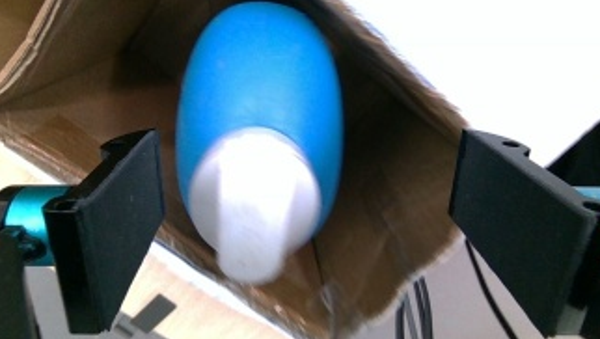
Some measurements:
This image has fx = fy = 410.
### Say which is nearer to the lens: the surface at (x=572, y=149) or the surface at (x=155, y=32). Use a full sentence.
Looking at the surface at (x=572, y=149) and the surface at (x=155, y=32), what sits nearer the lens is the surface at (x=155, y=32).

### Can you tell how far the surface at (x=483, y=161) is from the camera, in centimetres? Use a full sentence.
The z-distance from the camera to the surface at (x=483, y=161) is 9.5 cm.

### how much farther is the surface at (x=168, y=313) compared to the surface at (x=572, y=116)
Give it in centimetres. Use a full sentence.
The depth gap between the surface at (x=572, y=116) and the farther surface at (x=168, y=313) is 6.1 cm.

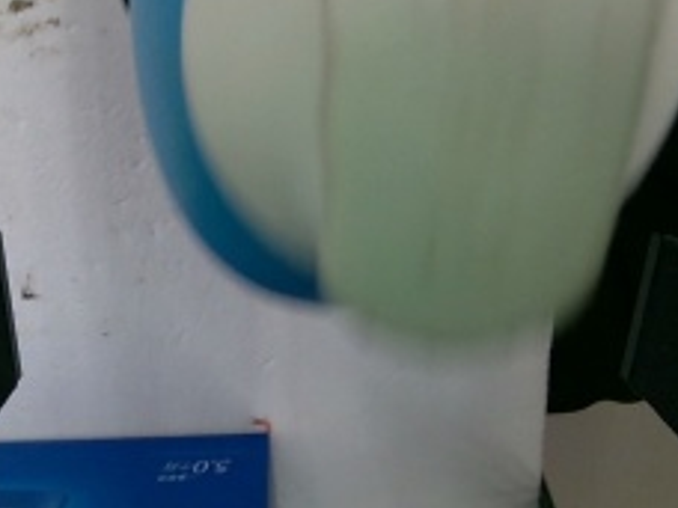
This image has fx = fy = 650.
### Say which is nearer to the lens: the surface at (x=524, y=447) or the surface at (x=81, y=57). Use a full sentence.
Looking at the surface at (x=524, y=447) and the surface at (x=81, y=57), what sits nearer the lens is the surface at (x=81, y=57).

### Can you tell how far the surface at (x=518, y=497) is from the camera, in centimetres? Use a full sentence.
The z-distance from the camera to the surface at (x=518, y=497) is 35.8 cm.

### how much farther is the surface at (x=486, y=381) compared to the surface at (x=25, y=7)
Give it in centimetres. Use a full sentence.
The depth gap between the surface at (x=25, y=7) and the farther surface at (x=486, y=381) is 7.0 cm.

